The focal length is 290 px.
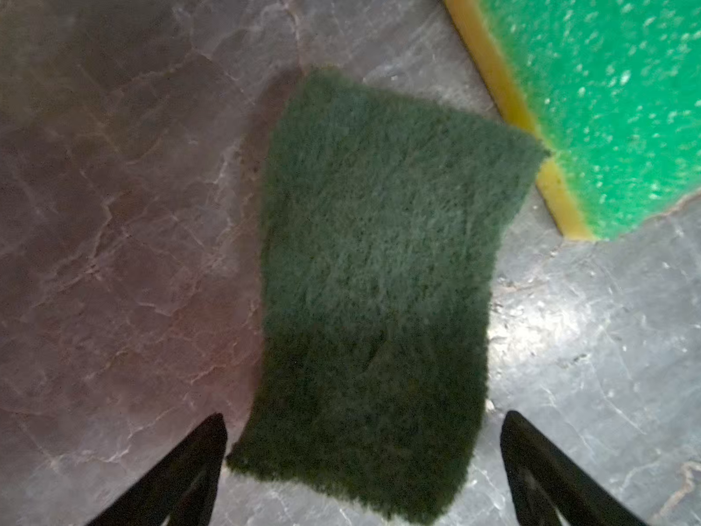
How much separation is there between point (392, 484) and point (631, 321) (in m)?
0.095

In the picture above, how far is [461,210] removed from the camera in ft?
0.248

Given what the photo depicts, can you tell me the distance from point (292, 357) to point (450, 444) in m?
0.051

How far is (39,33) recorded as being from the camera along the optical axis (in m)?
0.100

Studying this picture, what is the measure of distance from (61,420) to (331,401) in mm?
114

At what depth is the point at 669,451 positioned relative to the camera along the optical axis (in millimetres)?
102

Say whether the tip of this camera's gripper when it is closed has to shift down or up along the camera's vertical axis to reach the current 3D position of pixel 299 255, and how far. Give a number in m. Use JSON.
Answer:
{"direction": "up", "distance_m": 0.052}

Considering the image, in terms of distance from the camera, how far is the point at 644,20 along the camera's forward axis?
0.068 m

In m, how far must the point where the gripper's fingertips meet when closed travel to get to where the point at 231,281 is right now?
0.064

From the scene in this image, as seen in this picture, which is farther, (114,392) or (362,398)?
(114,392)

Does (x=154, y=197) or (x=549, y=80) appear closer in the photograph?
(x=549, y=80)

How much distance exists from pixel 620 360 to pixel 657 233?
4.2cm

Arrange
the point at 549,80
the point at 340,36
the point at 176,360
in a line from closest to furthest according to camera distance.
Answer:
the point at 549,80, the point at 340,36, the point at 176,360

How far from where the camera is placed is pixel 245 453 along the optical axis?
90 millimetres

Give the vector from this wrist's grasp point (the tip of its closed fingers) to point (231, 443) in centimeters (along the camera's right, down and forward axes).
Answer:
(-4.8, 1.4, 2.1)

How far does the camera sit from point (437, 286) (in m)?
0.078

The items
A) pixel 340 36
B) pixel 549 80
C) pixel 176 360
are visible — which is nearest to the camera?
pixel 549 80

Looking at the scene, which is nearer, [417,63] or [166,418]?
[417,63]

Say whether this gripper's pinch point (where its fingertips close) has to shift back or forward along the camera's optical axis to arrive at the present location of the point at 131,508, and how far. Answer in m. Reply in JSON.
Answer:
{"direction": "back", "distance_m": 0.031}

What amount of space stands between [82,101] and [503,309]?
0.513 ft

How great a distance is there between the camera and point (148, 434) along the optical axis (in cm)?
11.8

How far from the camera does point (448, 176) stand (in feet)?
0.245

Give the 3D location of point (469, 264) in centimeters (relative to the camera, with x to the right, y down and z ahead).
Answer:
(3.2, 0.0, 7.7)

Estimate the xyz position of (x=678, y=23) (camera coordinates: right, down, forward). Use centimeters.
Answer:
(7.9, -5.4, 6.7)

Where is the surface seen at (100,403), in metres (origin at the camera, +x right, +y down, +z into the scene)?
(-0.095, 0.050, 0.118)

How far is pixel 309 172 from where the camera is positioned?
7.7 cm
